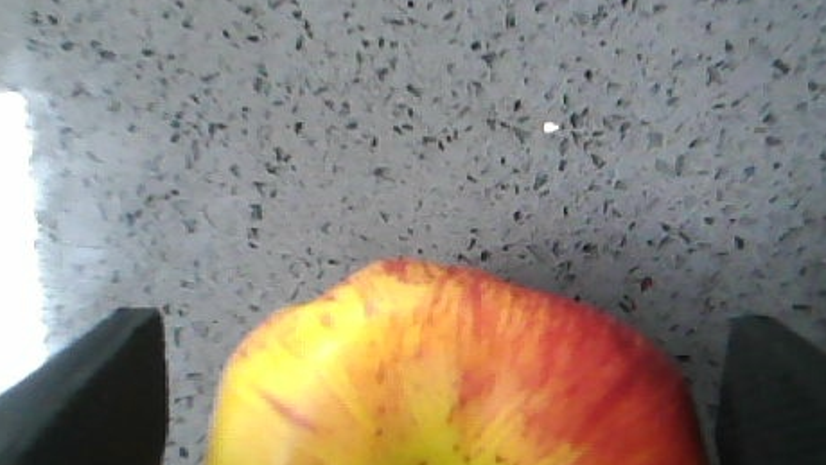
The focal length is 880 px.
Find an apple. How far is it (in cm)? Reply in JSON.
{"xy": [442, 438], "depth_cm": 10.0}
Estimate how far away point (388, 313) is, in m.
0.104
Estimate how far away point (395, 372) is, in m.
0.101
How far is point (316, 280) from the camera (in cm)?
16.6
